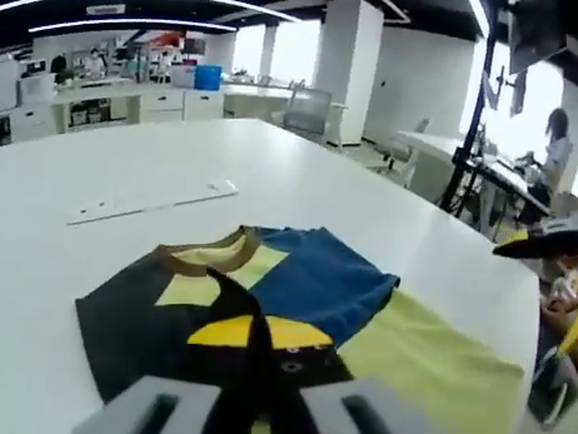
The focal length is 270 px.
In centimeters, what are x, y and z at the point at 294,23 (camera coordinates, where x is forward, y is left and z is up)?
(454.4, -25.6, 413.7)

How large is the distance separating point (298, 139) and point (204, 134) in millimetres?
325

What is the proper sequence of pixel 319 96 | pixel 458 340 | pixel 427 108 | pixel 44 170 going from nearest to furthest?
pixel 458 340
pixel 44 170
pixel 319 96
pixel 427 108

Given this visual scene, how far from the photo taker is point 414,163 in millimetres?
2227

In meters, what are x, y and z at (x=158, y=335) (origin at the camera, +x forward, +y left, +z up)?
(0.193, 0.111, -0.106)

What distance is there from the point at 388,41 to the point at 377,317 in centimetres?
522.6

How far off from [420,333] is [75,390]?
34.1 cm

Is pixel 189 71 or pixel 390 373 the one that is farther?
pixel 189 71

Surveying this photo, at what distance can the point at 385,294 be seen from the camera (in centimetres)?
28.7

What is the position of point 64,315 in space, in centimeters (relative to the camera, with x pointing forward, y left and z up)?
(17.3, 21.4, -10.1)

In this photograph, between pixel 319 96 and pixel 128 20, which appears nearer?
pixel 319 96

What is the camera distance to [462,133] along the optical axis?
11.468 ft

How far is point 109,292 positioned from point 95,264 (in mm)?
53

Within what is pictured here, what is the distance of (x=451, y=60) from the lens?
10.564ft

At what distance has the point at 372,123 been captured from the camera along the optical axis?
4.622 meters

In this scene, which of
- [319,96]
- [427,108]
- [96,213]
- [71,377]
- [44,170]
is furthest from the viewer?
[427,108]

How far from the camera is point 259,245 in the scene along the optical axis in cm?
33.7

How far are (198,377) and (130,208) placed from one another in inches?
14.32

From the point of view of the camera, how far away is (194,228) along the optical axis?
34.9 centimetres

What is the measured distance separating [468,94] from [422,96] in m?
0.876

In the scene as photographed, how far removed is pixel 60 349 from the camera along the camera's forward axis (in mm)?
143

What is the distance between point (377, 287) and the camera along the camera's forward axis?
296 millimetres
